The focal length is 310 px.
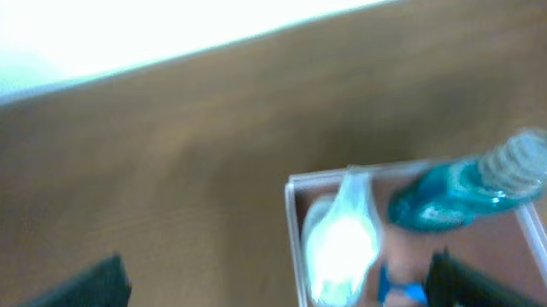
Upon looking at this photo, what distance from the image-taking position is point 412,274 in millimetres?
312

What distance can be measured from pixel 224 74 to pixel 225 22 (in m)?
0.069

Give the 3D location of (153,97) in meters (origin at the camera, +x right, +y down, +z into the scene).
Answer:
(-0.164, -0.076, 0.427)

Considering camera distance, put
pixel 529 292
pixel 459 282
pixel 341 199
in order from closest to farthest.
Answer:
1. pixel 459 282
2. pixel 341 199
3. pixel 529 292

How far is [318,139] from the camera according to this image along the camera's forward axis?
38.5 cm

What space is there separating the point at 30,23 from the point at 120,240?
261 millimetres

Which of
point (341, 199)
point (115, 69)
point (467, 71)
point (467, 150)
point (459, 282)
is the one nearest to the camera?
point (459, 282)

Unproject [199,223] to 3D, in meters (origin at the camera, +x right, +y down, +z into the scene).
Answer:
(-0.084, 0.080, 0.352)

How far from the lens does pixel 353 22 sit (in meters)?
0.459

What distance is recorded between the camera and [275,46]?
1.477ft

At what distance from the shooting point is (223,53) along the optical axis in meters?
0.450

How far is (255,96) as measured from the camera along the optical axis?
0.417 meters

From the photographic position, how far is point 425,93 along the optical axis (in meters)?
0.401

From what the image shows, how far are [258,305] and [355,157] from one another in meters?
0.198

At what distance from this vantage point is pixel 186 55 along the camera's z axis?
1.486 feet

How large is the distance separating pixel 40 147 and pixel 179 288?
26.8 cm

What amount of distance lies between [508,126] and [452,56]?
12.0 cm

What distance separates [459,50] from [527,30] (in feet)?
0.345

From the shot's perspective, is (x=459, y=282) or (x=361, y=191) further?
(x=361, y=191)

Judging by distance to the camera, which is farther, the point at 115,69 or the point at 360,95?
the point at 115,69

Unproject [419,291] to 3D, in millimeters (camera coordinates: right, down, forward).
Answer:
(148, 140, 305)

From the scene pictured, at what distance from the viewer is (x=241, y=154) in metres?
0.383
